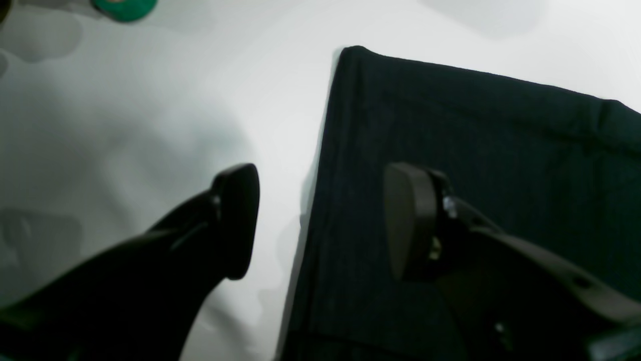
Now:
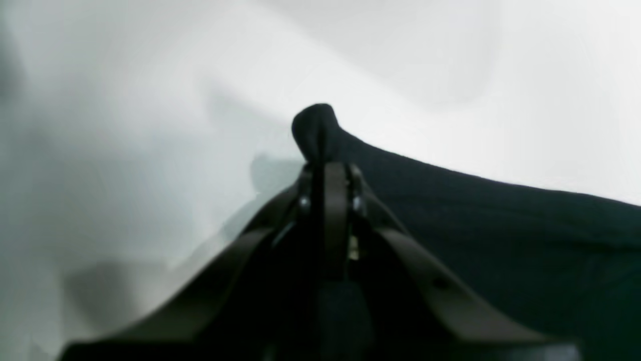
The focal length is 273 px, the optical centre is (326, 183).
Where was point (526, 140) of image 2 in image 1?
[579, 56]
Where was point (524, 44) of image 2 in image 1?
out of view
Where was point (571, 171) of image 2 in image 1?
[620, 81]
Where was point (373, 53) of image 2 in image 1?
out of view
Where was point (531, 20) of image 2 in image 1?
out of view
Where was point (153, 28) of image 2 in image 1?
out of view
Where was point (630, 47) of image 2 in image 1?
out of view
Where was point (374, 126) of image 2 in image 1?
[445, 44]
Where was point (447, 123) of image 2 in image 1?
[507, 42]
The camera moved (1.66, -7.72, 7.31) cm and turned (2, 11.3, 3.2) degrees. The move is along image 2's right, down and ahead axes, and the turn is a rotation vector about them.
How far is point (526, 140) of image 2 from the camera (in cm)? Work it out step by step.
In image 1: (579, 56)
Lens distortion: small
With the camera's turn undone = (579, 56) rotated by (-2, -11.3, -3.2) degrees = (485, 73)
Parallax in y = 73 − 140 = -67 px
Pixels from centre = 73 − 183 = -110 px
Depth = (focal length × move down − pixels from centre × move ahead) ÷ parallax = (273 × (-7.72) − (-110) × 7.31) ÷ (-67) = (-2107.56 − (-804.1)) ÷ (-67) = -1303.46 ÷ (-67) = 19.5 cm
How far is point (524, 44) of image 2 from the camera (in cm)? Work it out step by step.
In image 1: out of view, so can't triangulate
Depth by eye ≈ 20.3 cm
